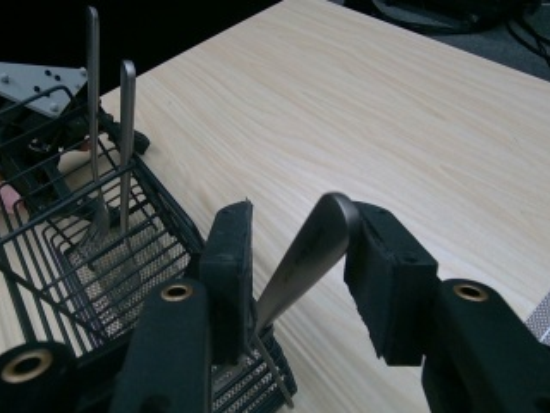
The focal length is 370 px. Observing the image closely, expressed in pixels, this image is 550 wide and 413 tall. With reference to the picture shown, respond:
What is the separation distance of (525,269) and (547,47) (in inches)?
60.73

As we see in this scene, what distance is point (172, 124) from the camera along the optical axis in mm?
428

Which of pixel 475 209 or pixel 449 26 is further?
pixel 449 26

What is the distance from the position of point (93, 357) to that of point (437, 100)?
409 mm

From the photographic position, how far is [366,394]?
23.5 centimetres

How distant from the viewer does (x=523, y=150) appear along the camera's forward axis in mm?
337

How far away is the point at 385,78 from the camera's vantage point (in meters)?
0.426

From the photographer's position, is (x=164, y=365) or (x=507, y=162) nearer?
(x=164, y=365)

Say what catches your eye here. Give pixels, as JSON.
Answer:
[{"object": "metal handle", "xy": [308, 253]}]

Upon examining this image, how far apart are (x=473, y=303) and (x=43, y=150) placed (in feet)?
1.116

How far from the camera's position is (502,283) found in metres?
0.266

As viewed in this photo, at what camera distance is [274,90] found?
44.1cm

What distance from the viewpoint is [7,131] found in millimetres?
295

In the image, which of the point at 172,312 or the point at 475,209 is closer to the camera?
the point at 172,312

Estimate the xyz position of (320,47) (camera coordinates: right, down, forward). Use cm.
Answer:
(5.9, -20.6, 48.4)

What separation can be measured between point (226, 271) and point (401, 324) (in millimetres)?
37

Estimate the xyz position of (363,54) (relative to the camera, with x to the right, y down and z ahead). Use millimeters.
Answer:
(109, -188, 462)

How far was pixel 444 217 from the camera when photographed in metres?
0.306
